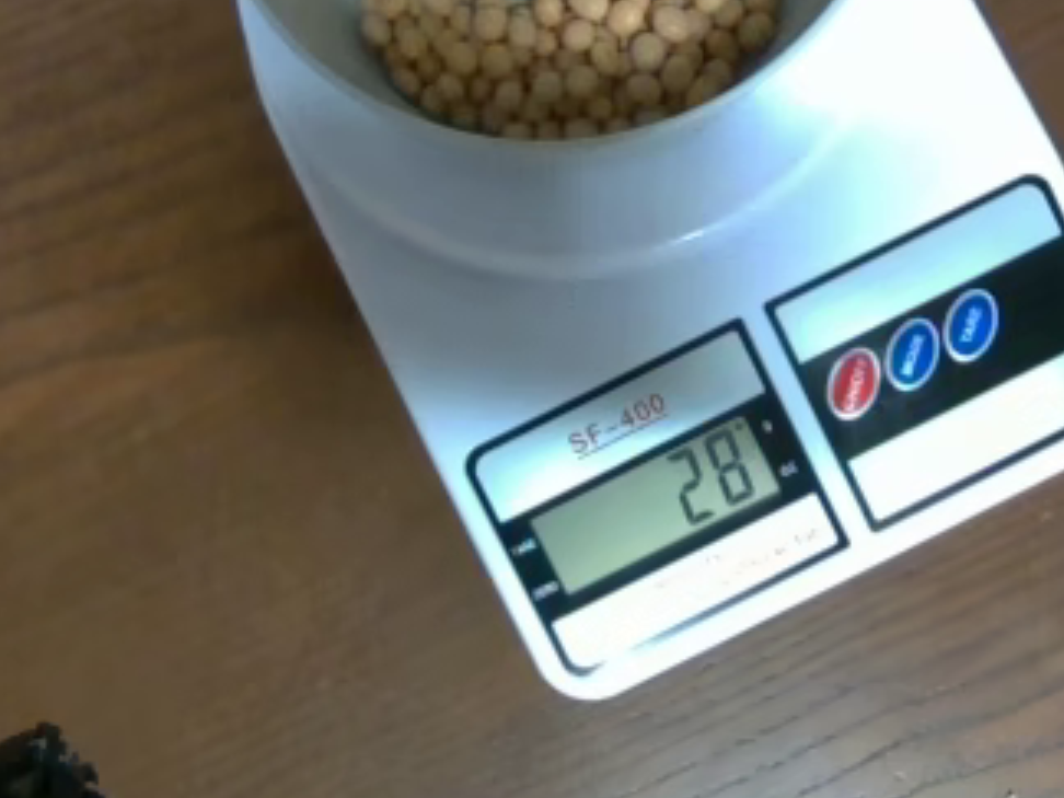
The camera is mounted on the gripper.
Prompt: Before I pick it up, is the display wider than 4cm? Answer yes or no.
Response: no

